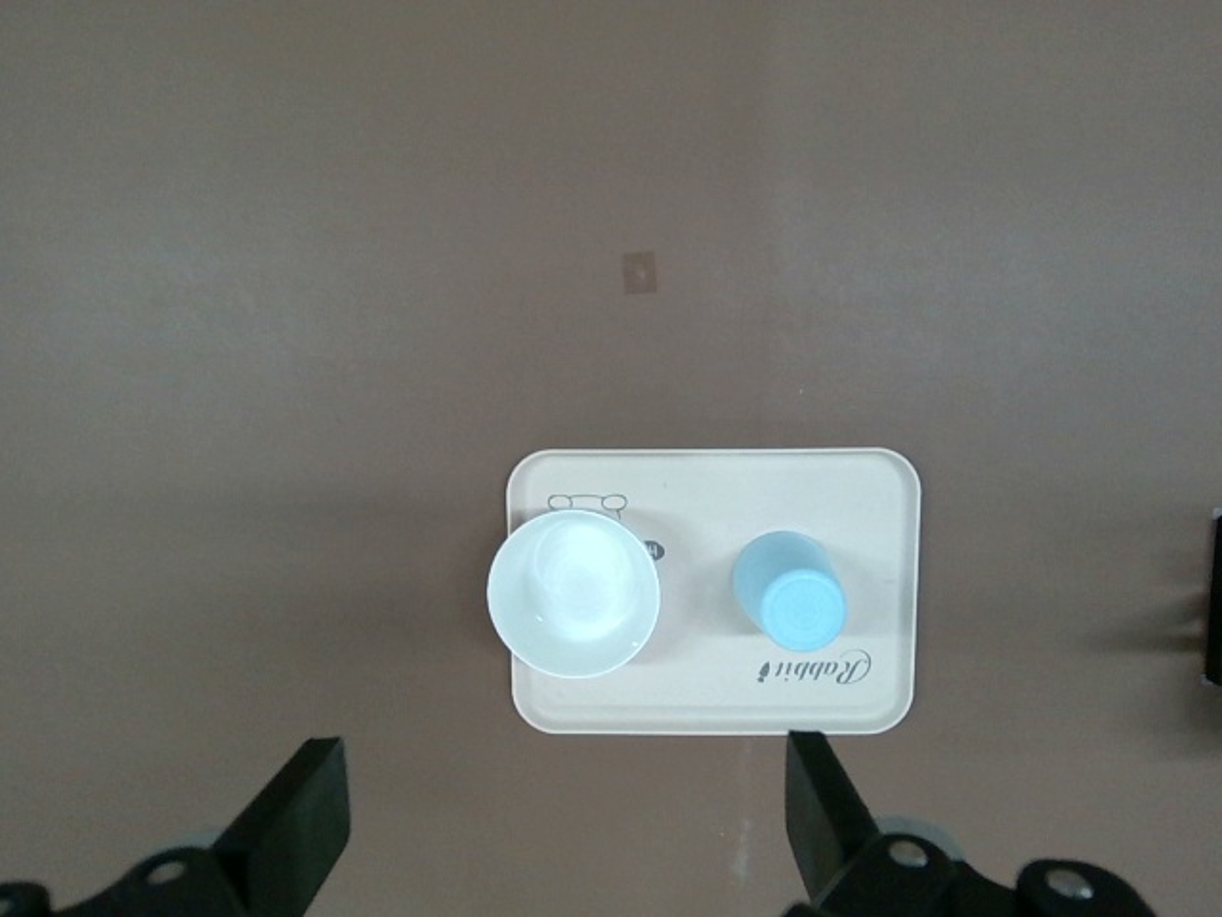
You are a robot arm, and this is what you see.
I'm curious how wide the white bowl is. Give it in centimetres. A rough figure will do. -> 12cm
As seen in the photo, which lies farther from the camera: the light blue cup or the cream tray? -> the cream tray
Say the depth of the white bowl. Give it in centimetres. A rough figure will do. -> 55cm
